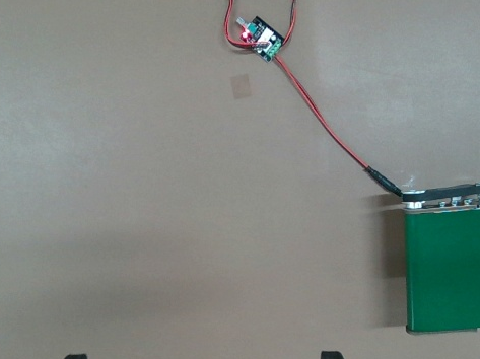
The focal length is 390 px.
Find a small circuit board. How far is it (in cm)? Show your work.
Location: (259, 33)
Edge pixels: (238, 19), (277, 51)
Apparent size = sqrt((277 - 238)^2 + (51 - 19)^2) = 50 px
Physical size ≈ 6.6 cm
Distance from the camera = focal length * physical size / apparent size = 390 * 6.6 / 50 = 51.5 cm
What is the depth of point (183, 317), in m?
0.566
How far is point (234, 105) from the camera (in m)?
0.524
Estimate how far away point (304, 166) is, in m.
0.530
